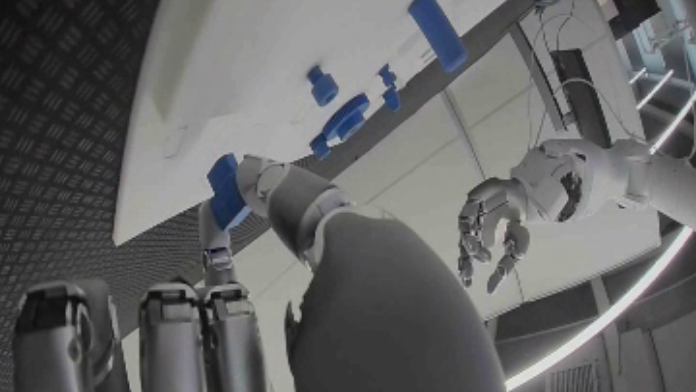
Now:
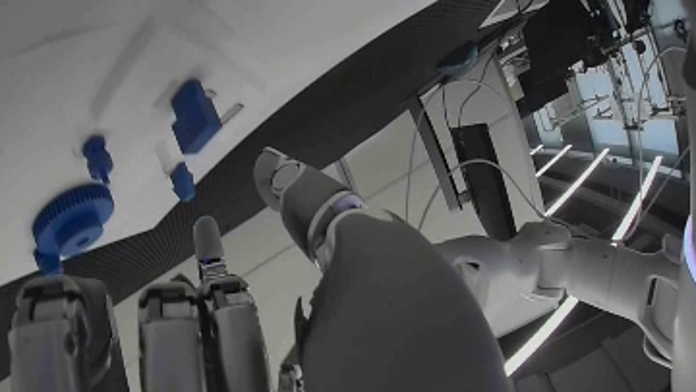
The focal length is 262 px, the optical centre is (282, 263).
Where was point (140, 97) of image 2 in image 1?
[406, 53]
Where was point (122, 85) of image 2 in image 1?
[406, 47]
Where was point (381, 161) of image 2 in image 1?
[486, 86]
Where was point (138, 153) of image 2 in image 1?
[379, 85]
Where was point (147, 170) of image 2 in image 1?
[372, 97]
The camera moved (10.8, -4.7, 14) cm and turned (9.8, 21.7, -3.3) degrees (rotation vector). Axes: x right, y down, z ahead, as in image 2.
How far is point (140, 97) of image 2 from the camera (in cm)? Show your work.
In image 1: (406, 53)
Lens distortion: too large to triangulate
Depth ~ 10.8 cm
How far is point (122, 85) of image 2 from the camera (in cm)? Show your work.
In image 1: (406, 47)
Lens distortion: too large to triangulate
Depth ~ 9.4 cm
